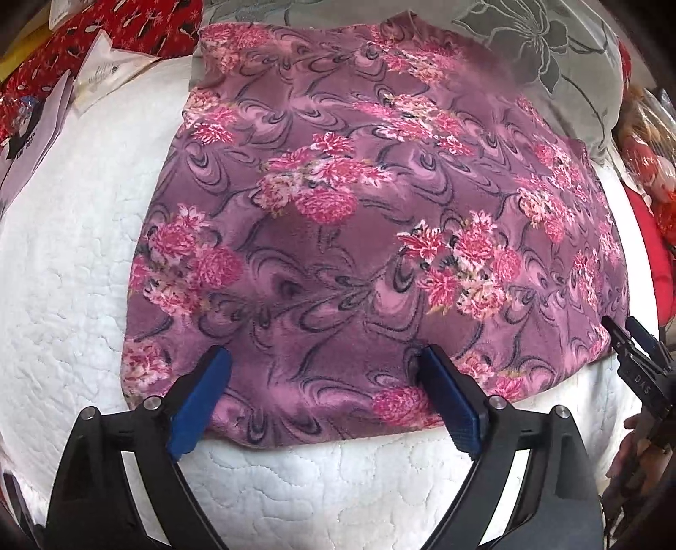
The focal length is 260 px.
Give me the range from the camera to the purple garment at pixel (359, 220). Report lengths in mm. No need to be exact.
115 millimeters
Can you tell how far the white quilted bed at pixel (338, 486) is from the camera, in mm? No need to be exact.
96 millimeters
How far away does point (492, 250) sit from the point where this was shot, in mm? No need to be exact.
119 millimeters
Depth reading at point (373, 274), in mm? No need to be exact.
114 millimeters
